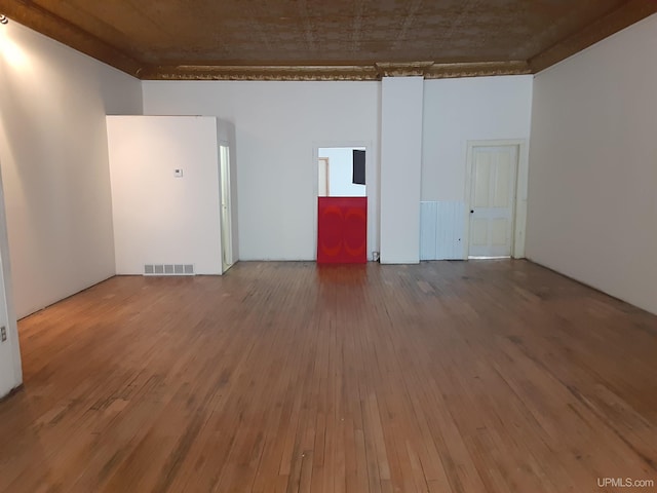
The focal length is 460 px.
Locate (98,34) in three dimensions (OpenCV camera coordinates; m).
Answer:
(-3.00, -2.76, 5.98)

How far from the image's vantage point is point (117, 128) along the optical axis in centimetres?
671

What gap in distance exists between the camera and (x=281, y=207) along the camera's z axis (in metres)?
8.16

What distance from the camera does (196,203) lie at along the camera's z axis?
22.7 feet

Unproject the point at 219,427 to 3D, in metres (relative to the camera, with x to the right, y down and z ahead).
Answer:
(-0.67, 1.11, 2.83)

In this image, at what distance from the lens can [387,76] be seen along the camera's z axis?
299 inches

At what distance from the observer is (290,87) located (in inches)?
311

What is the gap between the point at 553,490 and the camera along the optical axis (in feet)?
7.37

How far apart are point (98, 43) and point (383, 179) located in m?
4.64

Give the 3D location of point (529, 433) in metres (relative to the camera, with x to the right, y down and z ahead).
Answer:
(1.20, 1.12, 2.74)

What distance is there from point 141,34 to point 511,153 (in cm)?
616

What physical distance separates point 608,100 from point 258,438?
5.74m

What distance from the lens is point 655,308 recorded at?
16.2 ft

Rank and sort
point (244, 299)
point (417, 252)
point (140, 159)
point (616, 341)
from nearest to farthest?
point (616, 341) < point (244, 299) < point (140, 159) < point (417, 252)

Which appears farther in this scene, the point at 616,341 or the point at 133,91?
the point at 133,91

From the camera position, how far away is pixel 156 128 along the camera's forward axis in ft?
22.1

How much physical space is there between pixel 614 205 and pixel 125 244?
22.1ft

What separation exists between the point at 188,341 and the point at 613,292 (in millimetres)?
5009

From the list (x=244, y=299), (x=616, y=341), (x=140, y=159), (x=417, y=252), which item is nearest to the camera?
(x=616, y=341)

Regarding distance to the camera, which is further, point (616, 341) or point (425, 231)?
point (425, 231)

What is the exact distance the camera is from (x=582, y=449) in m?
2.59

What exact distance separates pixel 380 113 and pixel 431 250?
8.43ft

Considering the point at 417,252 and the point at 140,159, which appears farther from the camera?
the point at 417,252
